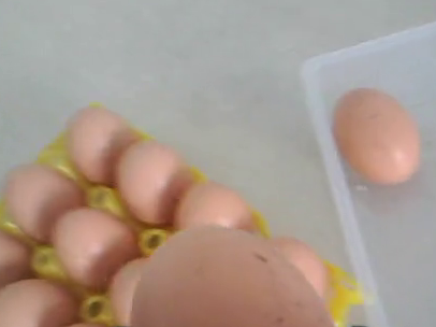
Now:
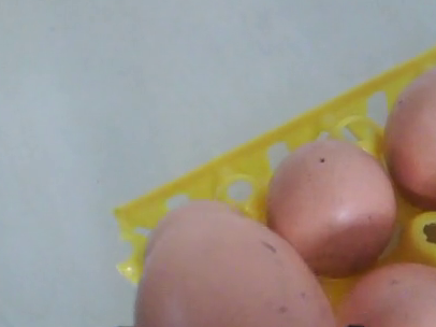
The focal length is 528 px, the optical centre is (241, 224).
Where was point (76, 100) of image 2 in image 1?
out of view
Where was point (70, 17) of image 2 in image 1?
out of view
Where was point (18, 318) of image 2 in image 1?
out of view
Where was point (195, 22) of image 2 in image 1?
out of view
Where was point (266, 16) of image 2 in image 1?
out of view
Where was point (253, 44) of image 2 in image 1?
out of view
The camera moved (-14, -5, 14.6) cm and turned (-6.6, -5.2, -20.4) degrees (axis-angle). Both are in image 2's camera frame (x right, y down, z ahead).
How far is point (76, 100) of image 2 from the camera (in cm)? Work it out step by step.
Match in image 1: out of view, so can't triangulate
Estimated depth ≈ 29.3 cm
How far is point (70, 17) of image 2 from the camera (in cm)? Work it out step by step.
Match in image 1: out of view, so can't triangulate
Estimated depth ≈ 32.6 cm
